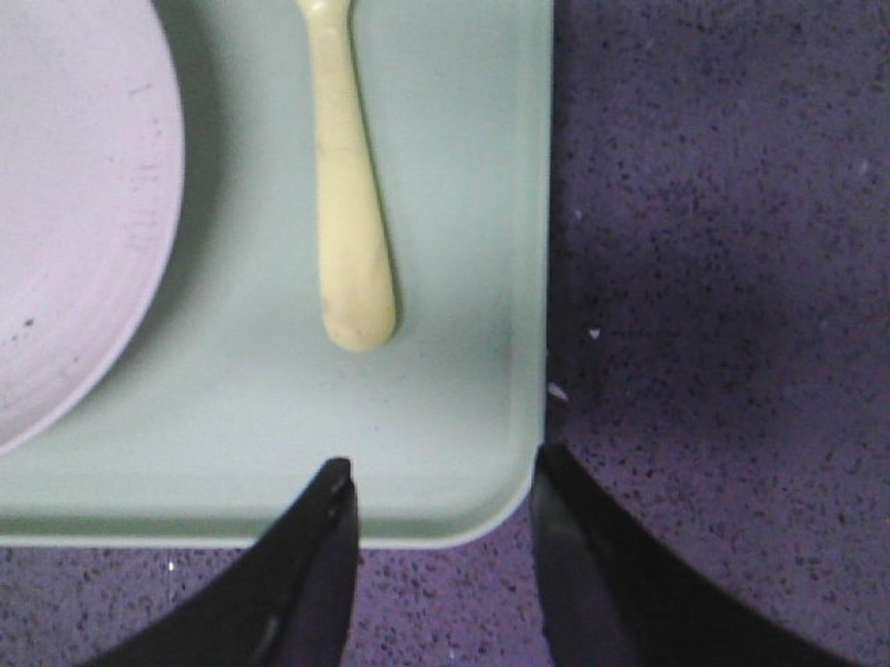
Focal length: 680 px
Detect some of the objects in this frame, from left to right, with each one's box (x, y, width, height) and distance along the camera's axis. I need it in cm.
1. light green tray: [0, 0, 552, 547], 21.6 cm
2. white plate: [0, 0, 184, 453], 21.2 cm
3. pale yellow utensil: [295, 0, 101, 352], 21.0 cm

